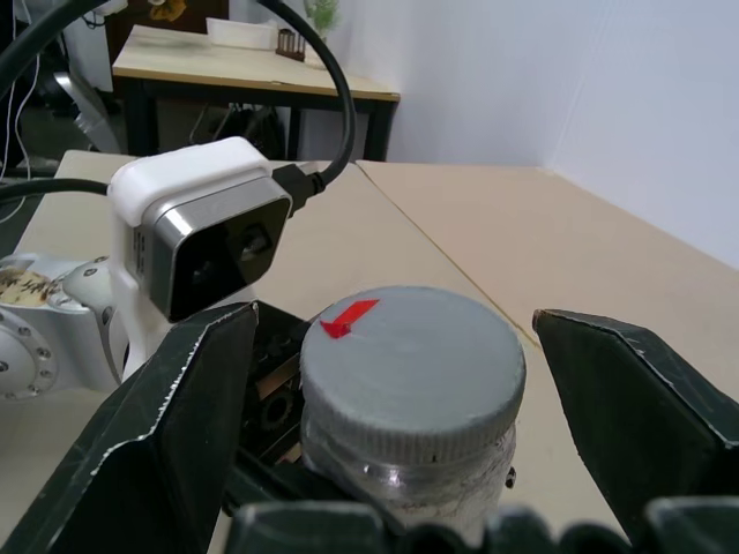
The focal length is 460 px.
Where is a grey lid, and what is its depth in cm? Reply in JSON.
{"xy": [410, 369], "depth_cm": 8.2}
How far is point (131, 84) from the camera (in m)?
1.05
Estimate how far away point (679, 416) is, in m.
0.06
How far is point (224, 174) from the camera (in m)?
0.12
